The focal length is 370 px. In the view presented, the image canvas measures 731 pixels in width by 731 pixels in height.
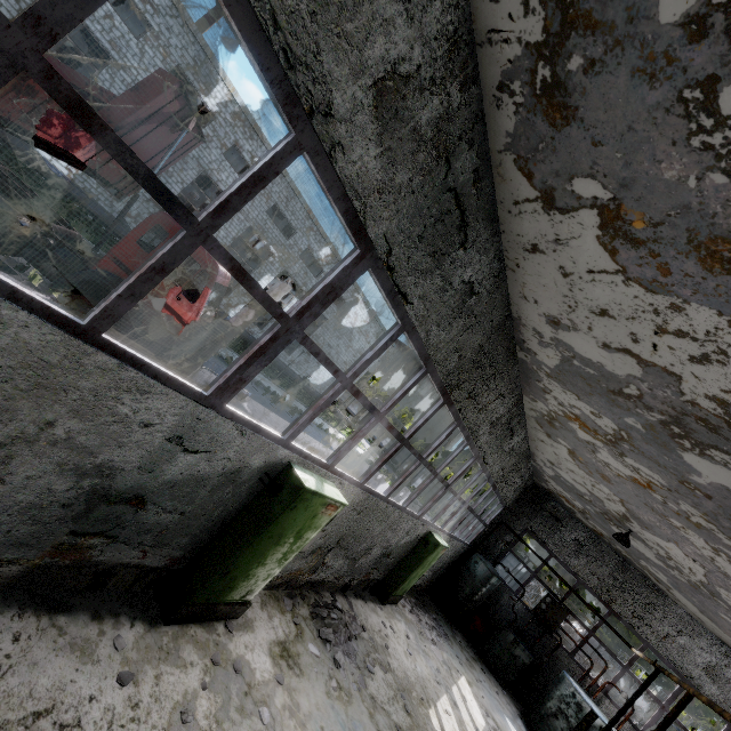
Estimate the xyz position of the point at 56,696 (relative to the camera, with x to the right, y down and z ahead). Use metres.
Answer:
(-2.79, 2.99, 3.30)

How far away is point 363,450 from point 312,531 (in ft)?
117

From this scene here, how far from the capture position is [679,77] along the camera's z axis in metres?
2.49

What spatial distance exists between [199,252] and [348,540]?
287 inches

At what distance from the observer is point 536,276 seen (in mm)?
5359

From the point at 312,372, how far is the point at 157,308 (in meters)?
30.5

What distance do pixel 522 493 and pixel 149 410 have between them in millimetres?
17606

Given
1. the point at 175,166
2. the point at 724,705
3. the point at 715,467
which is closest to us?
the point at 715,467

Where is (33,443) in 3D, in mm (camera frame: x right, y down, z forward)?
(-2741, 646, 3020)

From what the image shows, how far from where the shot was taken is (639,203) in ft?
11.0

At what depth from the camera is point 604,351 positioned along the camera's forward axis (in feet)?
17.8

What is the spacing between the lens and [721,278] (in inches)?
130

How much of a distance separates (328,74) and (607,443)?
8.38m

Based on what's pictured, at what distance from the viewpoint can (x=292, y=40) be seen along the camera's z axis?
2.58m

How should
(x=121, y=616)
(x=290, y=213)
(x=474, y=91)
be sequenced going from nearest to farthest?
1. (x=474, y=91)
2. (x=121, y=616)
3. (x=290, y=213)

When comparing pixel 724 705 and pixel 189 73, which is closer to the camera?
pixel 724 705

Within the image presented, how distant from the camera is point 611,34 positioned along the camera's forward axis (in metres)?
2.60

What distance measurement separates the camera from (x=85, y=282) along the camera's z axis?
8258 millimetres

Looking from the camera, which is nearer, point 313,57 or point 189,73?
point 313,57

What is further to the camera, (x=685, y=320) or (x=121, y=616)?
(x=121, y=616)

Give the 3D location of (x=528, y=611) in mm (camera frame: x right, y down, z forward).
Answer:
(6815, 10307, 15305)

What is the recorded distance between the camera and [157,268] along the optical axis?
2.89 meters

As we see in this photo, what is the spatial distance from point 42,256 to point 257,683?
9.29 meters
